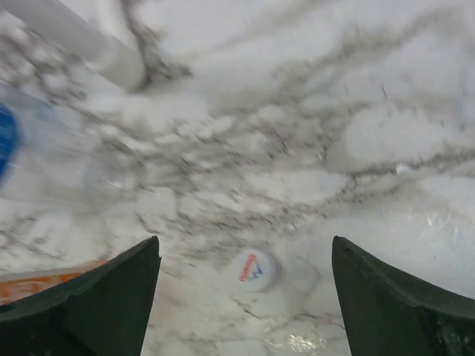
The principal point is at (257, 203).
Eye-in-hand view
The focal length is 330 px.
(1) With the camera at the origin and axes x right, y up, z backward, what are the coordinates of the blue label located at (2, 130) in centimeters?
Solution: [-15.6, 4.5, -19.8]
